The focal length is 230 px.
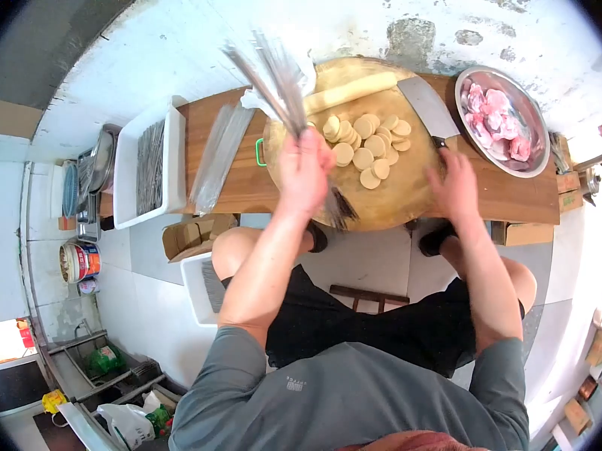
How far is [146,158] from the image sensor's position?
27.15 inches

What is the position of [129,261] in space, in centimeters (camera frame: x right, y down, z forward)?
(-116.2, 23.6, 123.5)

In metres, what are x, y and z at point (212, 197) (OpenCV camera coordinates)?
(-0.265, -0.086, 0.656)

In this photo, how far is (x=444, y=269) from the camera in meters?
0.786

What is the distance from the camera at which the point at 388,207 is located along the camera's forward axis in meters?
0.469

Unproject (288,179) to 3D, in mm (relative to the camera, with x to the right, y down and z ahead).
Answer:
(-14, -55, 274)

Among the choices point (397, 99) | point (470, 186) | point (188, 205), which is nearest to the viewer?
point (470, 186)

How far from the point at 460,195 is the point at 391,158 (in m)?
0.178

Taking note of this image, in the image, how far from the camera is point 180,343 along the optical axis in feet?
4.327

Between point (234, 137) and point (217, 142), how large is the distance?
0.190 feet

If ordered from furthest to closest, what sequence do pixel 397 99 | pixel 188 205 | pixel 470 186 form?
pixel 188 205
pixel 397 99
pixel 470 186

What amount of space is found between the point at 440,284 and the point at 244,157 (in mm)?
860

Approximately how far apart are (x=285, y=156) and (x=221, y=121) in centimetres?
50.4

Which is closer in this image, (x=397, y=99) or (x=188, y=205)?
(x=397, y=99)

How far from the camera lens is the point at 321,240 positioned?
83.0 centimetres

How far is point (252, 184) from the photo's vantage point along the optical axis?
2.117ft

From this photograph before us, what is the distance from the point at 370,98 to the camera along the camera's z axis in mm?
489

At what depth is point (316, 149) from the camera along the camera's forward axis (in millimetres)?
271

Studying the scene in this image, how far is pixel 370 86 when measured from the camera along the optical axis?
44.8 cm

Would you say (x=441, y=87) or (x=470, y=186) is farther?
(x=441, y=87)

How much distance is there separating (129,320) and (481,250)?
6.861 ft

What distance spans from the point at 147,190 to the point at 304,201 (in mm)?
682
